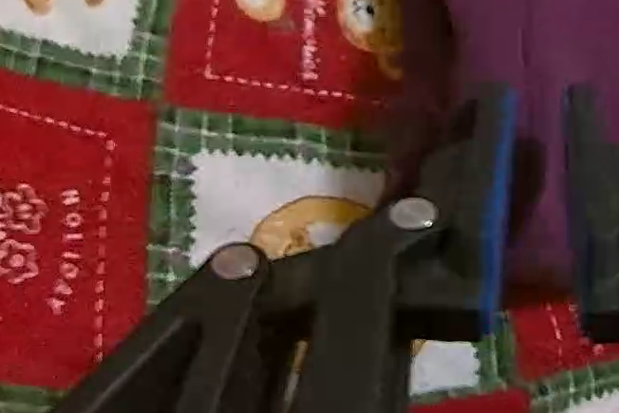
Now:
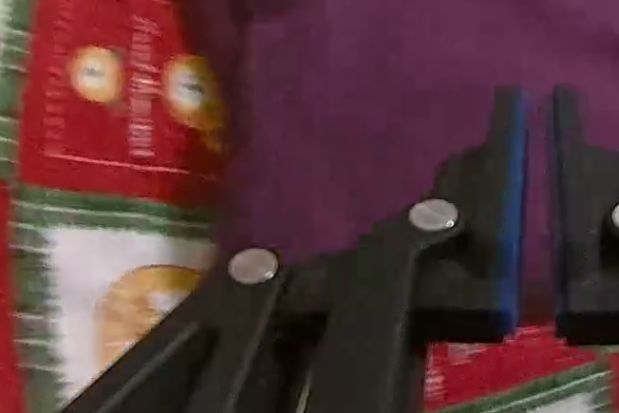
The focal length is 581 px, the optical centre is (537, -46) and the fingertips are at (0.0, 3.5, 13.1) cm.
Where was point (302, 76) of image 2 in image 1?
[495, 1]
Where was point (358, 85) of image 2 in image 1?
[556, 14]
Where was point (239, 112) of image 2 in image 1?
[421, 36]
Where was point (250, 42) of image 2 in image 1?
out of view
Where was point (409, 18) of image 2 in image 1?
out of view
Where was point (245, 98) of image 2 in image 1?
[430, 21]
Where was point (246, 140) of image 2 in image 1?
[429, 65]
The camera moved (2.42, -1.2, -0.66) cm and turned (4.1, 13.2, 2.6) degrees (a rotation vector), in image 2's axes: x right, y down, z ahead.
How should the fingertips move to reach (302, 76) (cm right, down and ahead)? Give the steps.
Match in image 1: (495, 1)
Lens distortion: too large to triangulate
Estimated depth ≈ 17.3 cm
Right of the camera ≈ -7.6 cm
Down from the camera ≈ 3.9 cm
Offset = (right, down, depth) - fingertips = (-7.6, 3.9, 17.3) - (0.0, 3.5, 13.1) = (-7.6, 0.4, 4.2) cm
Between the fingers? no
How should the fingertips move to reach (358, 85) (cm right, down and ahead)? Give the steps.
Match in image 1: (556, 14)
Lens distortion: too large to triangulate
Estimated depth ≈ 18.3 cm
Right of the camera ≈ -5.9 cm
Down from the camera ≈ 4.4 cm
Offset = (right, down, depth) - fingertips = (-5.9, 4.4, 18.3) - (0.0, 3.5, 13.1) = (-5.9, 0.9, 5.2) cm
Between the fingers? no
